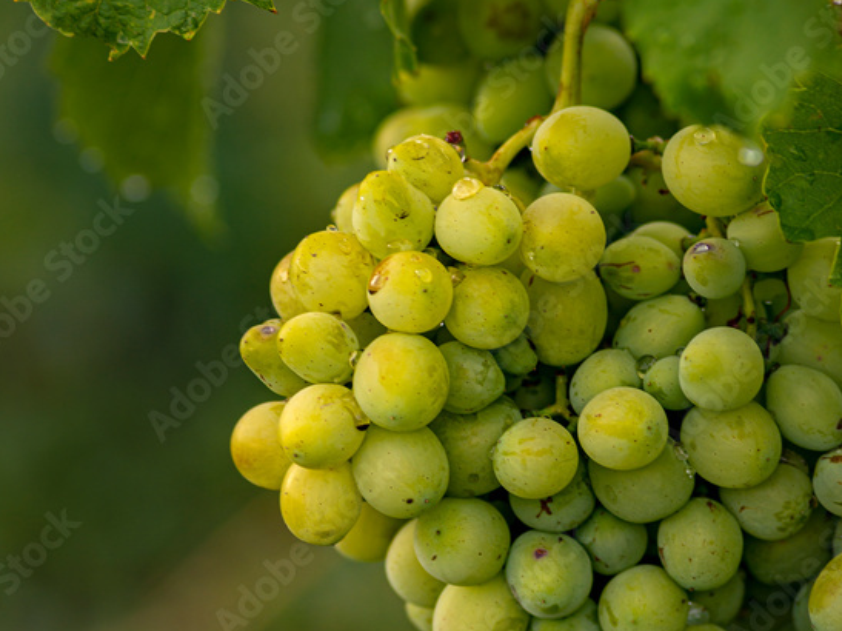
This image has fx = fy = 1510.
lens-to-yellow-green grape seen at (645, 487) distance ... 8.7 inches
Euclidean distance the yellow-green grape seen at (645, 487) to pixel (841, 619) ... 1.3 inches
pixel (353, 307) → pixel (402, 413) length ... 0.8 inches
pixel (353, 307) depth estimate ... 8.7 inches
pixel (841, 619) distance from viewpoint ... 8.4 inches
